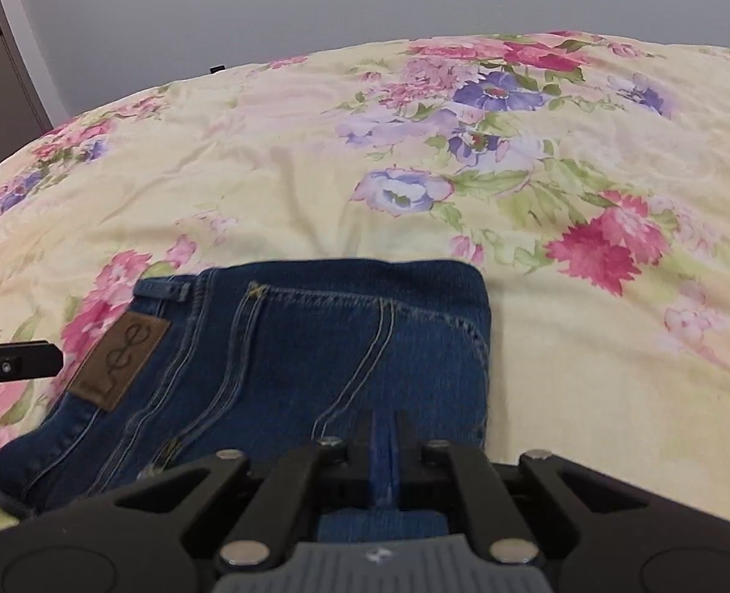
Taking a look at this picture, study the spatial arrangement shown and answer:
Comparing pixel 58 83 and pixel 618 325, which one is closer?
pixel 618 325

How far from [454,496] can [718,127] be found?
51.1 centimetres

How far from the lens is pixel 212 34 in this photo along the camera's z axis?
6.002 feet

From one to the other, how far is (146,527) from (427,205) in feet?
1.03

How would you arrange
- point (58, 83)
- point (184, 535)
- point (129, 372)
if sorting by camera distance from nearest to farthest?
point (184, 535) < point (129, 372) < point (58, 83)

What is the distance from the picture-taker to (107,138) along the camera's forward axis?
674 millimetres

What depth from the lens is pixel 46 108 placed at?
224.4cm

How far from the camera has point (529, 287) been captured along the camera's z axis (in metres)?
0.27

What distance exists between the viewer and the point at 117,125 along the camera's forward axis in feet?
2.38

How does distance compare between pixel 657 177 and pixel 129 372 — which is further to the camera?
pixel 657 177

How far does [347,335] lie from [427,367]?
46mm

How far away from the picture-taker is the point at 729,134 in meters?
0.35

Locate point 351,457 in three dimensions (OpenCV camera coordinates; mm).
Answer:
(-3, 36, 98)

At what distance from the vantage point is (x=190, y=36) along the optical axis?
185.3 cm

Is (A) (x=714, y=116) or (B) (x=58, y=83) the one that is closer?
(A) (x=714, y=116)

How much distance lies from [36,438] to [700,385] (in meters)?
0.40

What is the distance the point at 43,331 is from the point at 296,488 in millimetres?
406

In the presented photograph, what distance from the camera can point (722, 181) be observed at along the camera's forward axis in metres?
0.29

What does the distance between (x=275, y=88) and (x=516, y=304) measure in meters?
0.54

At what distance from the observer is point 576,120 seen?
395mm

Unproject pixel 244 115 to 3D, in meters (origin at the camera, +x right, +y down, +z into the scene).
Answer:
(-0.166, -0.247, 0.578)

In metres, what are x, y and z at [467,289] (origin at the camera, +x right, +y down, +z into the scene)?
(0.058, -0.004, 0.255)

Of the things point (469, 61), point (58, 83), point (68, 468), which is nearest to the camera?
point (68, 468)
